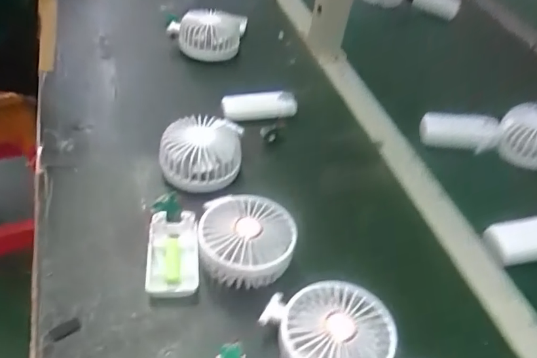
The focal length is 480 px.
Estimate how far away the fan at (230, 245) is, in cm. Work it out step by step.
Edges: (148, 252), (297, 235)
Real size ~ 13.7 cm
Size in pixels = sqrt((297 - 148)**2 + (252 - 235)**2) = 150 px
Depth = focal length * real size / size in pixels = 480 * 13.7 / 150 = 43.8 cm
